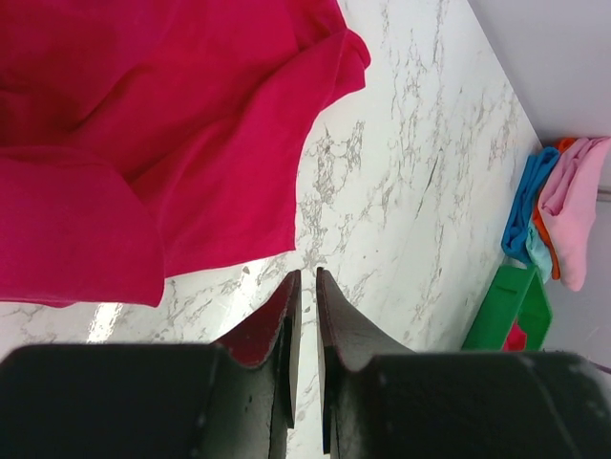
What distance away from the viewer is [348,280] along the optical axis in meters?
0.418

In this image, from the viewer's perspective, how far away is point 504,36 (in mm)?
511

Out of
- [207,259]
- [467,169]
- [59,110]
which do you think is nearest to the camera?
[59,110]

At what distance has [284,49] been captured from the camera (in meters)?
0.283

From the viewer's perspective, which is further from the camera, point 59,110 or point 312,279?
point 312,279

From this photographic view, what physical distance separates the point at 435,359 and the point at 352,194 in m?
0.366

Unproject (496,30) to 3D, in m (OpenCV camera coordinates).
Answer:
(0.253, -0.273, 0.504)

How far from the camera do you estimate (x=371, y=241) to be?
1.416ft

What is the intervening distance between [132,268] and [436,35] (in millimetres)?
418

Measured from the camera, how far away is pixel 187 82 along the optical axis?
252 millimetres

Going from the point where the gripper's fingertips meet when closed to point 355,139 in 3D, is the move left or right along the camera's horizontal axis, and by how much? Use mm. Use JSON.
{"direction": "right", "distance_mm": 47}

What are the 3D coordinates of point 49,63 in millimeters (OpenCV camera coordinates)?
(-137, -87, 193)

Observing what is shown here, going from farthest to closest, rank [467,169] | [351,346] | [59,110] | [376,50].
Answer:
[467,169] > [376,50] > [59,110] > [351,346]

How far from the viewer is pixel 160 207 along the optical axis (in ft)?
0.788

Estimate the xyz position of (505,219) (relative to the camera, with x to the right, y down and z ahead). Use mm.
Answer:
(356, -21, 682)

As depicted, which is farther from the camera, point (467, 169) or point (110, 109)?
point (467, 169)

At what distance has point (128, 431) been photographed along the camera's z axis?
2.9cm

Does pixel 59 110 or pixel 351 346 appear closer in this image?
pixel 351 346

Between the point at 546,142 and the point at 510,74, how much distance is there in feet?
0.744

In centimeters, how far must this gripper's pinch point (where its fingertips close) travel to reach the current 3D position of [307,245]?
21.6

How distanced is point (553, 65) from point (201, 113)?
52.4 cm

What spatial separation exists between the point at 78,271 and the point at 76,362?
0.182m

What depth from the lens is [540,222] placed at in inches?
25.71

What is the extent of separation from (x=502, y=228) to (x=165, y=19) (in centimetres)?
64.4

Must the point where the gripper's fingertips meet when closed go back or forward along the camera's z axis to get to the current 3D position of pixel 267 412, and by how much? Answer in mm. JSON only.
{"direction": "back", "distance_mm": 85}

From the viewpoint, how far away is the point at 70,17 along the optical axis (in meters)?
0.191

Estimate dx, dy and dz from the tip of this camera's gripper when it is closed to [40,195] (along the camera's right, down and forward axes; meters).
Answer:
(-0.124, -0.035, 0.023)
